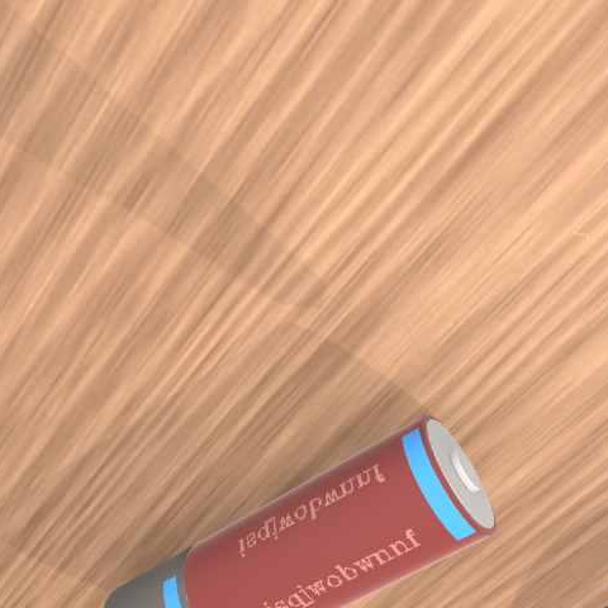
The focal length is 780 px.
Q1. How much more must the gripper move forward for its fingers to be level with the battery?
A) 33 mm
B) 17 mm
A1. B) 17 mm

Q2. Along the gripper's pointing direction, how far is the fingertip plane from point (x=90, y=427)?
A) 19 mm
B) 34 mm
A2. B) 34 mm

Q3. Point (x=90, y=427) left of the gripper?
A) Yes
B) No
A3. A) Yes

